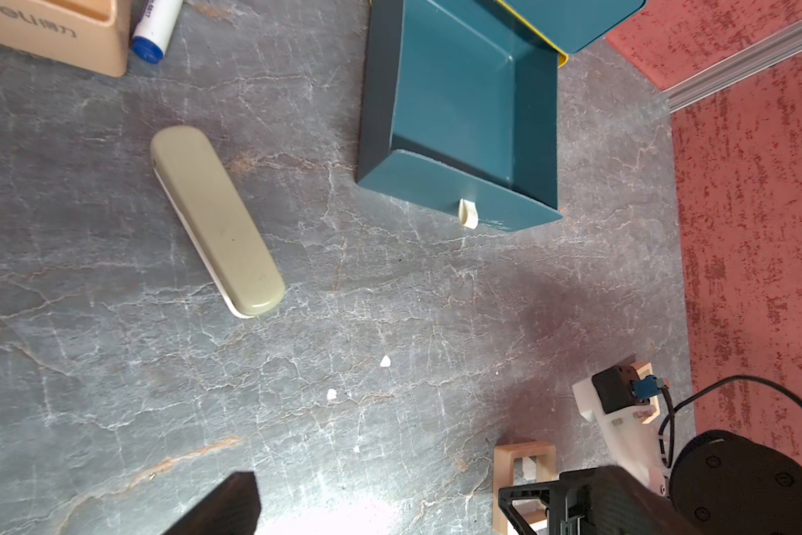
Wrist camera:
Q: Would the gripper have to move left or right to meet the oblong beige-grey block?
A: left
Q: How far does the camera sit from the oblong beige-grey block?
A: 0.193 meters
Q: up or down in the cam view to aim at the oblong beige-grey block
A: up
